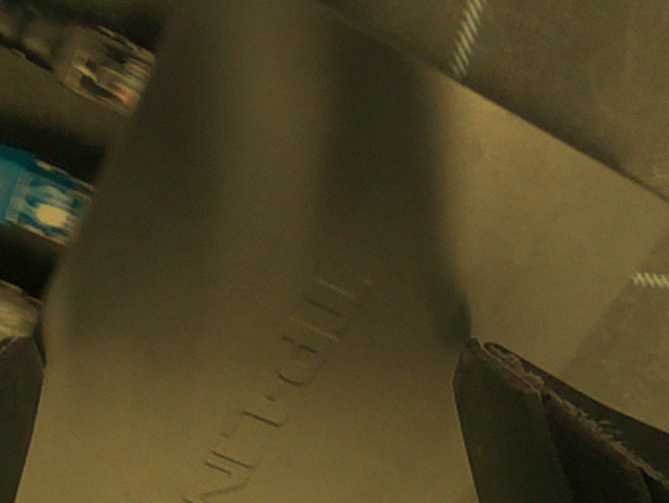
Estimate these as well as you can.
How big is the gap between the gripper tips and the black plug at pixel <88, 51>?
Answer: 6.5 cm
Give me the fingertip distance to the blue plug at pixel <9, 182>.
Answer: 5.7 cm
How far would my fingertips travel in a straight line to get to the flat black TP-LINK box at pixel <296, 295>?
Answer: 1.7 cm
